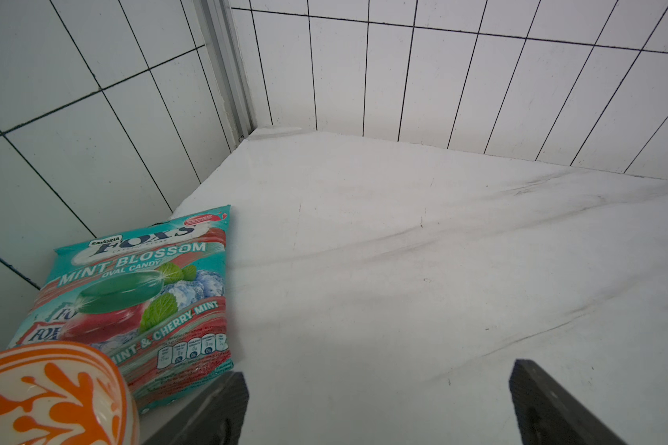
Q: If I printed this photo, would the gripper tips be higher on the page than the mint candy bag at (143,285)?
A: Nope.
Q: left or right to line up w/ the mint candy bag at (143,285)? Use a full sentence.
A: Compared with the jaws, the mint candy bag at (143,285) is off to the left.
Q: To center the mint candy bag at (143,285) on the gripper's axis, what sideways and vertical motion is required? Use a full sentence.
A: The alignment correction needed for the mint candy bag at (143,285) in the gripper's frame is 16.5 centimeters left and 3.8 centimeters down.
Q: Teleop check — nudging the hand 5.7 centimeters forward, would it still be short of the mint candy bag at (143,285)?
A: Yep
